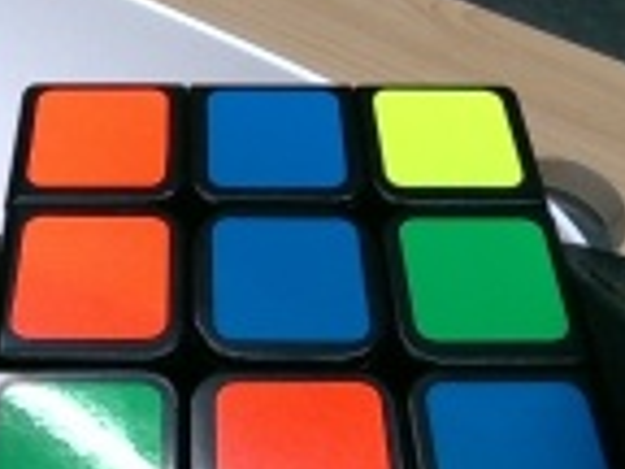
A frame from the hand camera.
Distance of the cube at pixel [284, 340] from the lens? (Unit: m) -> 0.090m.
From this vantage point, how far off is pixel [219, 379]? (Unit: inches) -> 3.4in.
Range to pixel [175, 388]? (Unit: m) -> 0.087m.
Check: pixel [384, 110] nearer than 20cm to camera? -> Yes.
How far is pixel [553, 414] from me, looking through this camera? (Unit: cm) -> 8.9cm.
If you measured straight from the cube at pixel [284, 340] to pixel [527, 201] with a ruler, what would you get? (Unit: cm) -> 3.2cm.
